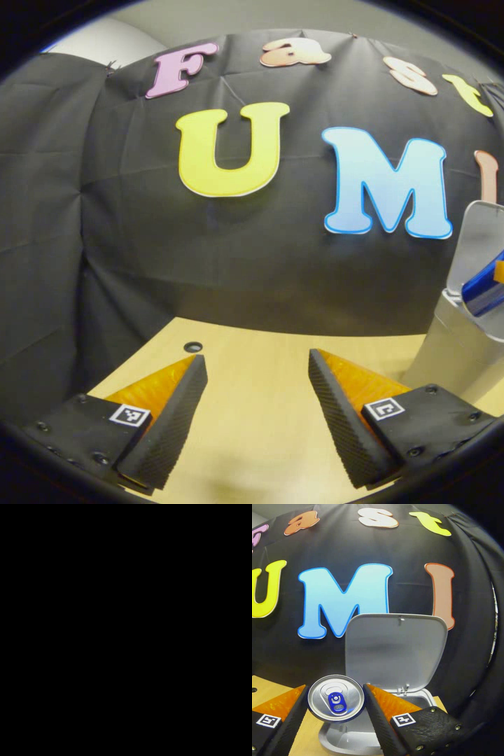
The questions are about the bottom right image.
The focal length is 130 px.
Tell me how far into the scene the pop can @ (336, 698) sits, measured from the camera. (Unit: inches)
It's roughly 3.9 inches from the lens.
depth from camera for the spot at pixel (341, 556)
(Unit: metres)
About 0.394 metres.
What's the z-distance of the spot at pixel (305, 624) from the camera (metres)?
The depth is 0.412 metres.
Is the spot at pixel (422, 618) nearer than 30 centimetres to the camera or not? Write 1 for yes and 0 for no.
1
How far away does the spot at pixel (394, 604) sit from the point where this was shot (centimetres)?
Somewhere near 42.6 centimetres.
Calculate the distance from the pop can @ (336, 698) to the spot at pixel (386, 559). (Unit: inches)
Looks like 18.7 inches.
